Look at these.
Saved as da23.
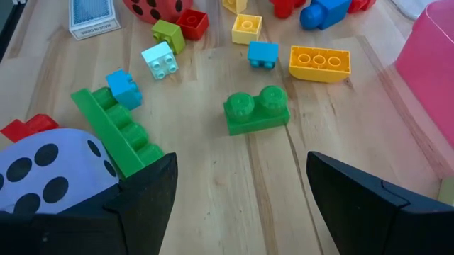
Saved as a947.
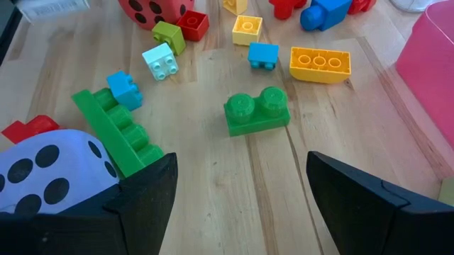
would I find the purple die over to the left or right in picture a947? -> Left
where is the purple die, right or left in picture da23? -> Left
